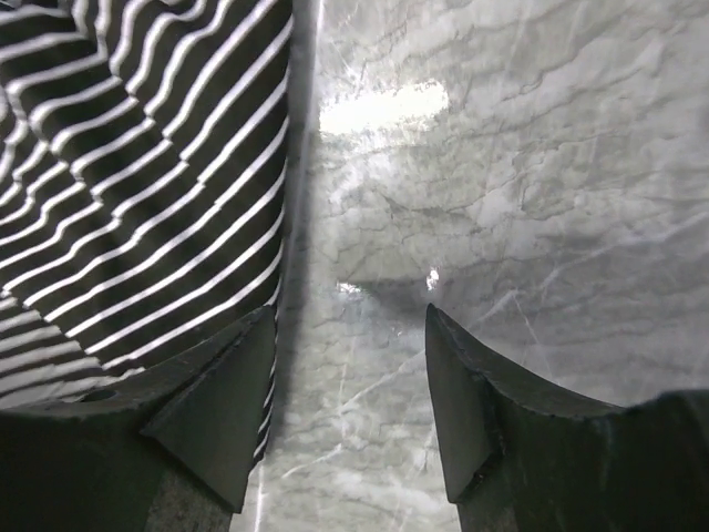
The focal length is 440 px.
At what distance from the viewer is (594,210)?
126 millimetres

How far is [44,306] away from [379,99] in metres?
0.176

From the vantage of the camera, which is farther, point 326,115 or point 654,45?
point 326,115

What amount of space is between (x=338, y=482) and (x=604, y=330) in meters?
0.135

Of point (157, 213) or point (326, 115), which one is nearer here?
point (326, 115)

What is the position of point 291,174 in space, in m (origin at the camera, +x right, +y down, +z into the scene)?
(-0.027, -0.033, 0.163)

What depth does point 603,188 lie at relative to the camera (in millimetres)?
124

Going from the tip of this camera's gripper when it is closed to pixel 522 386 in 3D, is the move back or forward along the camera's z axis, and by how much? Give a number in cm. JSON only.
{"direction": "back", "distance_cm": 6.9}

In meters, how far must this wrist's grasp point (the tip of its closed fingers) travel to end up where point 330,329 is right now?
0.029

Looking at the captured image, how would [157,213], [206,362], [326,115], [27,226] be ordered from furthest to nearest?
[27,226], [157,213], [326,115], [206,362]

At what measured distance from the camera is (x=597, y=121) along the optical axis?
0.392 ft

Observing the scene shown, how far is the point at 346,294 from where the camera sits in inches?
6.63

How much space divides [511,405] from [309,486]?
173mm

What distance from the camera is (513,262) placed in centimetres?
14.0

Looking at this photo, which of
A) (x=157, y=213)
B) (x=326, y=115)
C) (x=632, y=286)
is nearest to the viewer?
(x=632, y=286)

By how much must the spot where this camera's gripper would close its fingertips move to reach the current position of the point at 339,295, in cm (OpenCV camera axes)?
(-0.4, -0.6, 2.0)

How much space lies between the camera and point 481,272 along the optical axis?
14.5 centimetres

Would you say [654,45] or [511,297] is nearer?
[654,45]

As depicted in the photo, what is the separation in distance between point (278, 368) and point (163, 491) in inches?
4.90

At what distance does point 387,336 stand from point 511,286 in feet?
0.166

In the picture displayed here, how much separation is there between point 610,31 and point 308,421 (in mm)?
180

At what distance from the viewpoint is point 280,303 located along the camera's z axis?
182 mm

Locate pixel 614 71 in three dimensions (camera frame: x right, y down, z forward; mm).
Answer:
(67, -51, 115)

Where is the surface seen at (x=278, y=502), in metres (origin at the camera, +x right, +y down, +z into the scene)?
(-0.044, 0.123, 0.222)

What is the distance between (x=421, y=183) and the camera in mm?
144

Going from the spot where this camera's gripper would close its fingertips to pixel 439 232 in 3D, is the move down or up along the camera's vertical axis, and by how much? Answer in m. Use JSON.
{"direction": "up", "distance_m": 0.029}

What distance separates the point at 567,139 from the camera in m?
0.123
